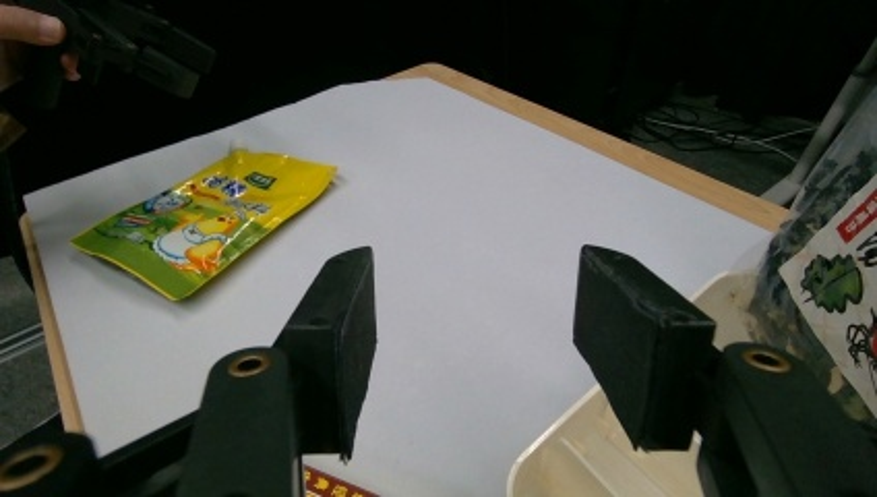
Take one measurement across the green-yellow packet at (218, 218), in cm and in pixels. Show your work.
Actual span: about 20.0 cm
Edge pixels: (126, 268), (319, 164)
Apparent span = sqrt((319 - 126)^2 + (268 - 164)^2) = 219 px
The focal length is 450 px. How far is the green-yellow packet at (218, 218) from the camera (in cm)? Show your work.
Distance from the camera = focal length * actual span / apparent span = 450 * 20.0 / 219 = 41.1 cm
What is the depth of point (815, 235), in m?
0.224
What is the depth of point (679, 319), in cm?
6.9
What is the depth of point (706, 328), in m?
0.068
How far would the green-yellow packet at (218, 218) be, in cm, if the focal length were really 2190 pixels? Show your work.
Distance from the camera = focal length * actual span / apparent span = 2190 * 20.0 / 219 = 200.0 cm
